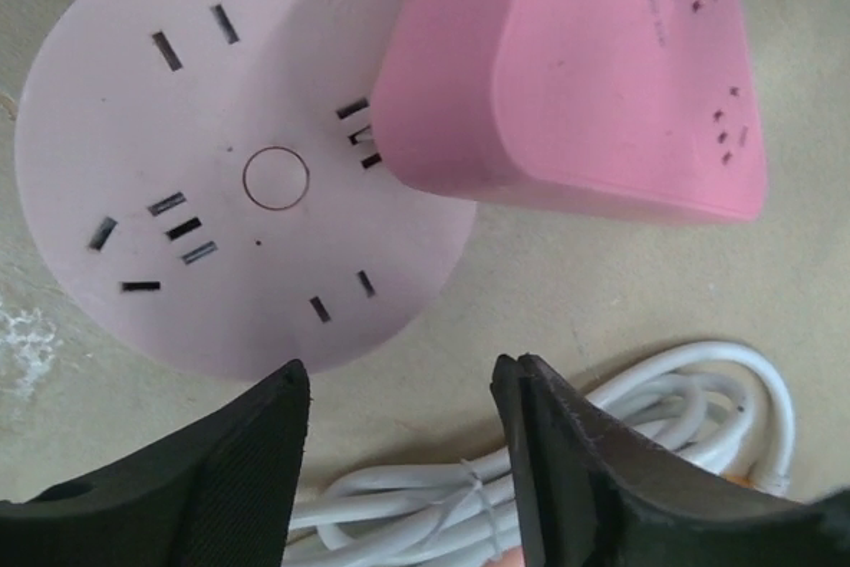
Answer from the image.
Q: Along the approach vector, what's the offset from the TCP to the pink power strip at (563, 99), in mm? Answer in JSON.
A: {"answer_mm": 15}
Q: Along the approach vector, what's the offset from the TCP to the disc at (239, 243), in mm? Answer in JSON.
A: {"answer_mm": 16}
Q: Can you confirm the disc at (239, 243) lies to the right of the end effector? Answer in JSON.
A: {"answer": false}
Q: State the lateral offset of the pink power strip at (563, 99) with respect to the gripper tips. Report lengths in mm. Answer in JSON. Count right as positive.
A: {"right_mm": 29}
